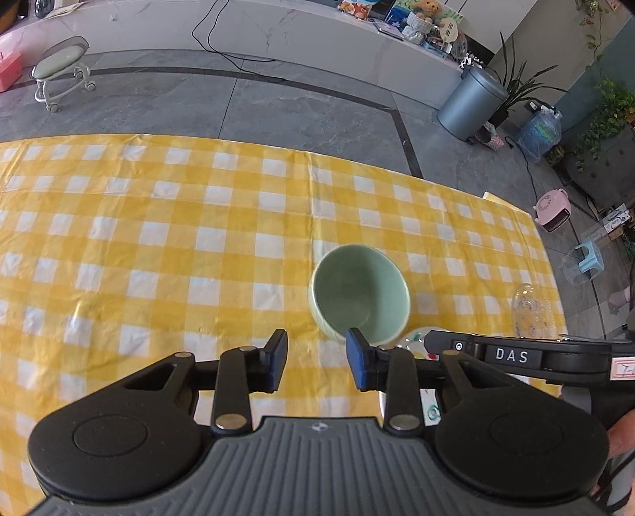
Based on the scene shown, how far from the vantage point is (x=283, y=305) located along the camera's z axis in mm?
293

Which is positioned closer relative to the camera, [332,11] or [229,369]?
[229,369]

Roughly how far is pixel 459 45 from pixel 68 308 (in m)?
1.998

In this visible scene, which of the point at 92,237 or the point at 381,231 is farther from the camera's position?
the point at 381,231

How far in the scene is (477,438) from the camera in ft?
0.160

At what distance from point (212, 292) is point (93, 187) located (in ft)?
0.679

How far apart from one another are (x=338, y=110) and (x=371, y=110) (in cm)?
19.2

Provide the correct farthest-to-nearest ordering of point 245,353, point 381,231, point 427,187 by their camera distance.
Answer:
point 427,187 → point 381,231 → point 245,353

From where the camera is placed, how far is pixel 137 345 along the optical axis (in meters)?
0.229

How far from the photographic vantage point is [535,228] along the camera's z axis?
1.797 feet

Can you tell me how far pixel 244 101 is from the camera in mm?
1014

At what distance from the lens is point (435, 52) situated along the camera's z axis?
1224mm

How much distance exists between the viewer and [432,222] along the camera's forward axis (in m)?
0.414

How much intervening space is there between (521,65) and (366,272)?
2.075 meters

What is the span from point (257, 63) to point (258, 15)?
0.256m

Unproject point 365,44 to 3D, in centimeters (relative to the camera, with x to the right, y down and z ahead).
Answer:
(23.4, -109.5, 115.6)

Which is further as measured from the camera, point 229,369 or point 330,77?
point 330,77

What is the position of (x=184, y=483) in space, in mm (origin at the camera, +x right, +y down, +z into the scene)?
(-24, 40, 39)

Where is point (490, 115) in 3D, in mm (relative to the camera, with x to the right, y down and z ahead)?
(940, -821, 1268)

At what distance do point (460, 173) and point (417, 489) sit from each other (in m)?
1.482

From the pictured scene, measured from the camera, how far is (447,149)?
52.24 inches

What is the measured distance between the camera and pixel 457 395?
2.74 inches

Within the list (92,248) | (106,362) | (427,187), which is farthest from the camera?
(427,187)
